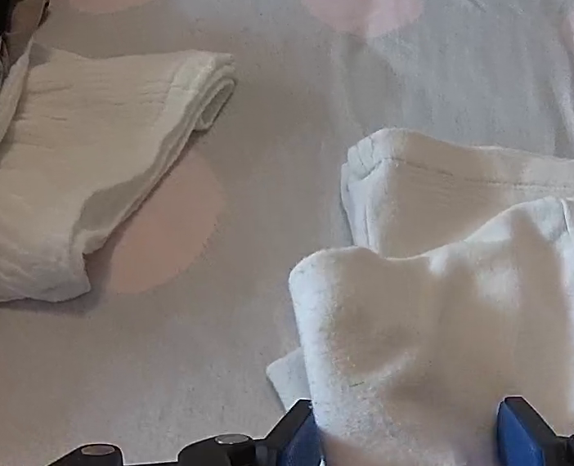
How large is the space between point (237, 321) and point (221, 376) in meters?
0.020

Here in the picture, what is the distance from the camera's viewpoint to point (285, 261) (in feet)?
0.718

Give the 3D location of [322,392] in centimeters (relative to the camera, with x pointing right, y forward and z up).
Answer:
(0.8, 14.0, -3.7)

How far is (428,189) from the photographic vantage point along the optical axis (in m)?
0.197

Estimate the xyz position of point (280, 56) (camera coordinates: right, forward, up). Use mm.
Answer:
(-5, 288, 85)

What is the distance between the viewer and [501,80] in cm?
27.1

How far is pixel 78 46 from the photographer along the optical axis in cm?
30.7

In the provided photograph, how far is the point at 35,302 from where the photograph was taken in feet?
0.714

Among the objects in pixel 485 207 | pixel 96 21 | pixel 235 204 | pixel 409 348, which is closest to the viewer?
pixel 409 348

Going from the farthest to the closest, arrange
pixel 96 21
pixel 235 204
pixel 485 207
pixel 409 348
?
pixel 96 21 > pixel 235 204 > pixel 485 207 > pixel 409 348

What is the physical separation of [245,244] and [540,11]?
215 mm

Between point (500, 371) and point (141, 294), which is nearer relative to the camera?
point (500, 371)

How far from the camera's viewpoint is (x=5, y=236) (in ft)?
0.681

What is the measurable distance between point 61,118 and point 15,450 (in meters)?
0.142

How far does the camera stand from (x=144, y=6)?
32.5 cm

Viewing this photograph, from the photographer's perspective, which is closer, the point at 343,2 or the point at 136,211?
the point at 136,211

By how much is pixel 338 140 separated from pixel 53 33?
0.185 m

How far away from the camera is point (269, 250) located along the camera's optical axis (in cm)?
22.2

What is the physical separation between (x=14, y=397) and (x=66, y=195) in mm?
73

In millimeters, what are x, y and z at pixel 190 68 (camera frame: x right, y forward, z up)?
(-43, 255, 70)

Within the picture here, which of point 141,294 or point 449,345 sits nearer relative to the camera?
point 449,345

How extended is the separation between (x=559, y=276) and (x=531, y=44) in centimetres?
16.6

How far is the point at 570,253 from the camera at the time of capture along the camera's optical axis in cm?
17.5
